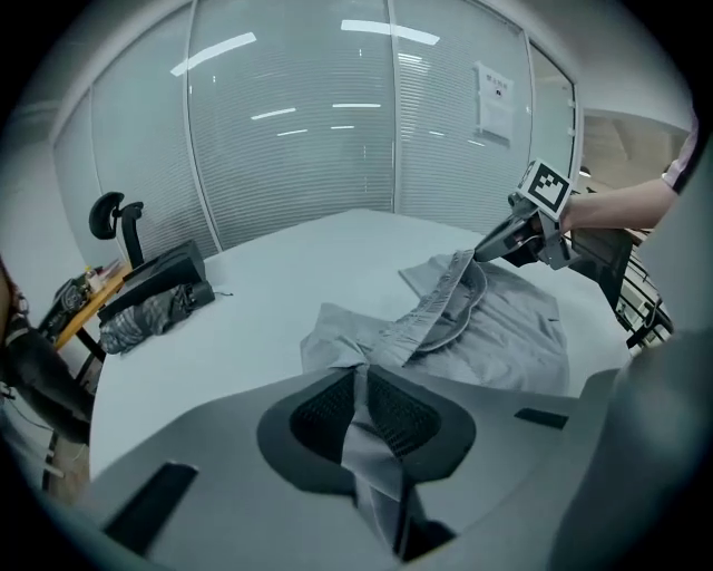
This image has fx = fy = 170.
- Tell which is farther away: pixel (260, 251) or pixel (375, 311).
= pixel (260, 251)
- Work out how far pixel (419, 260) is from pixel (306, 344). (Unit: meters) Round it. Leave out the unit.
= 0.27
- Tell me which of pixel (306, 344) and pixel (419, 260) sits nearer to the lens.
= pixel (306, 344)
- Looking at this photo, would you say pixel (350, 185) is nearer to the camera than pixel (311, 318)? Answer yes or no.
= no
